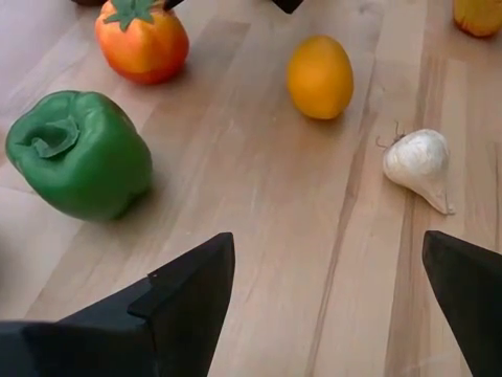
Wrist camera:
To come in line with the gripper, the green pepper at pixel (75, 146) has to travel across the image to the right.
Carrying the green pepper at pixel (75, 146) to the lemon at pixel (319, 74) means a horizontal move to the right in the frame.
the on-screen vertical direction for getting the green pepper at pixel (75, 146) to the lemon at pixel (319, 74) is up
